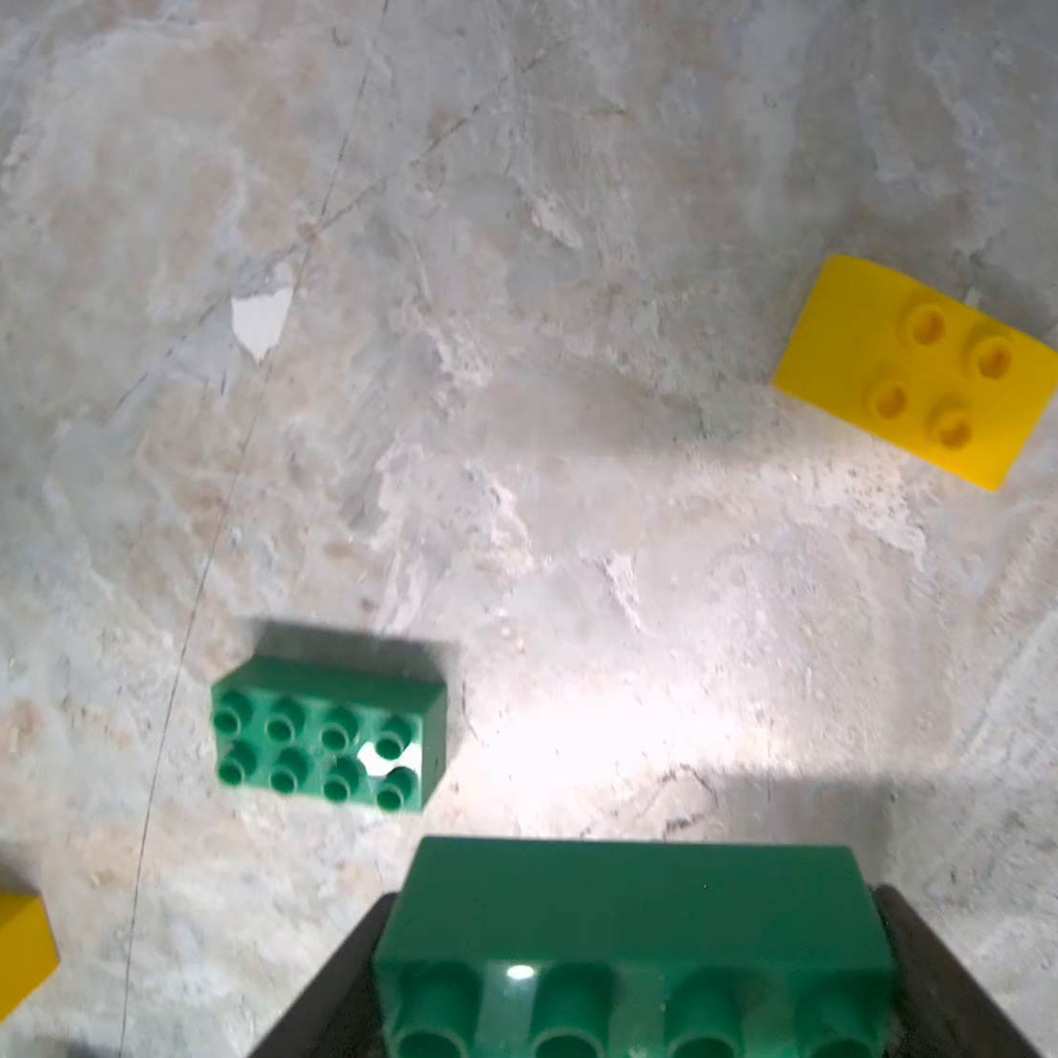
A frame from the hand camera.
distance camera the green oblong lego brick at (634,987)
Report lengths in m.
0.077 m.
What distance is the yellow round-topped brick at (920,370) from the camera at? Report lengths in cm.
14.6 cm.
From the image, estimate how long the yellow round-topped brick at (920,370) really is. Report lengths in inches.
2.4 in.
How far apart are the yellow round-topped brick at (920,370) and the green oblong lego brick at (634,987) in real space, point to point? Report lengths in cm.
13.0 cm.
